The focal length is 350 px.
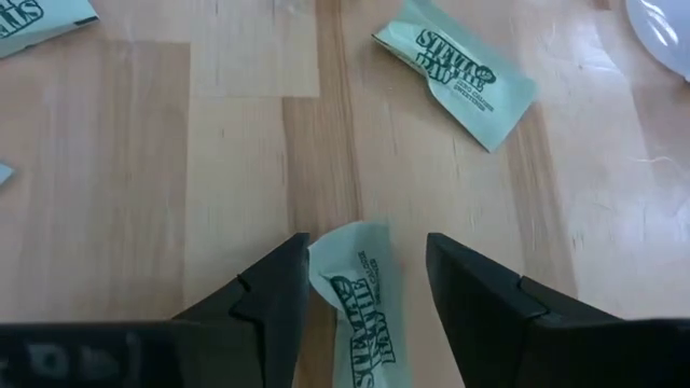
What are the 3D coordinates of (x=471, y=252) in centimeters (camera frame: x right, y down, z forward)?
(3.3, 1.6, 9.0)

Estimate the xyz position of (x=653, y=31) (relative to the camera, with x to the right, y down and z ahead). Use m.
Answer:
(0.132, -0.068, 0.147)

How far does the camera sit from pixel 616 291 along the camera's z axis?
123 millimetres

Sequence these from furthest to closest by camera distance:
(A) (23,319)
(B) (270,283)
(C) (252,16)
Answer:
(C) (252,16), (A) (23,319), (B) (270,283)

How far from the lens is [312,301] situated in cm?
10.8

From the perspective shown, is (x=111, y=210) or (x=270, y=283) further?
(x=111, y=210)

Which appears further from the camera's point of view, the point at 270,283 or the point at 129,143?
the point at 129,143

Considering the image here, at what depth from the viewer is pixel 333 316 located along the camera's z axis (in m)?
0.108

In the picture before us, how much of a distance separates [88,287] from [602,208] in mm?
172

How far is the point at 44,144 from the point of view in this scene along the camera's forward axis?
0.104 metres

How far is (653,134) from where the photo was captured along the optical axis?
0.461ft

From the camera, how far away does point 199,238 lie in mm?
105

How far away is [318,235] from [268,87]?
0.053 meters

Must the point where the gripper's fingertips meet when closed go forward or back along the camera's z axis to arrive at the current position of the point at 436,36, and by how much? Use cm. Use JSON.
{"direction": "forward", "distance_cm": 2.1}

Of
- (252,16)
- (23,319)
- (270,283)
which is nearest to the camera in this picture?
(270,283)

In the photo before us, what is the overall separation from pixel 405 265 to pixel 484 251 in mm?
28

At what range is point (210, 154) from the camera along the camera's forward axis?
0.366 feet

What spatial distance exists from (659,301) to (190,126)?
0.568 feet

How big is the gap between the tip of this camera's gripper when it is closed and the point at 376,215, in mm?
13

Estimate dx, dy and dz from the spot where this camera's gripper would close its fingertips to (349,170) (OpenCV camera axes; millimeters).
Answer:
(-8, -25, 8)

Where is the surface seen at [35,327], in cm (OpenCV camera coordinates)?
(-3.1, 1.4, 3.5)

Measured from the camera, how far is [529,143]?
0.428 ft

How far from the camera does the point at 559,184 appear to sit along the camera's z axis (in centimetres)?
12.9

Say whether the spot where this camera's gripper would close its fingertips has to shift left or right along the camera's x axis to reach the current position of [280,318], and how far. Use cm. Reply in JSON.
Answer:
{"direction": "left", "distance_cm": 2.3}

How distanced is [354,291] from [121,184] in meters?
0.077

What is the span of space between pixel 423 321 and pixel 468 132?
6.8 centimetres

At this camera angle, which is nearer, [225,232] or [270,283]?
[270,283]
